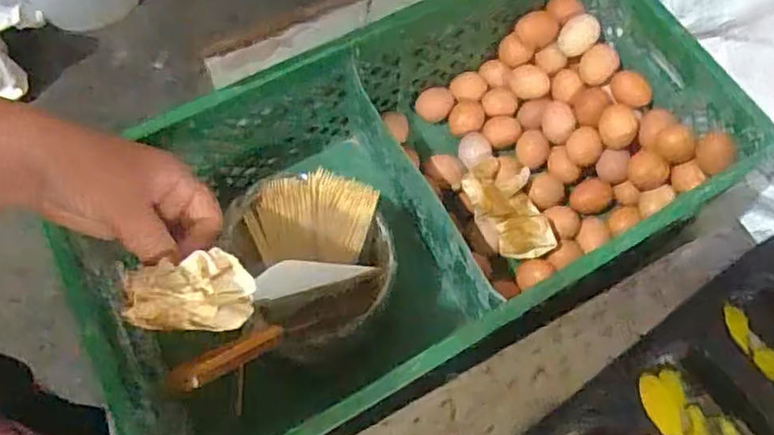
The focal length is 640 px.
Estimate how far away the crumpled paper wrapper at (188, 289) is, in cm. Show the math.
Opposite edges: (122, 288), (256, 288)
True size ≈ 7.6 cm
Apparent size = 256 - 122 = 134 px
Distance = focal length × true size / apparent size = 640 × 7.6 / 134 = 36.3 cm
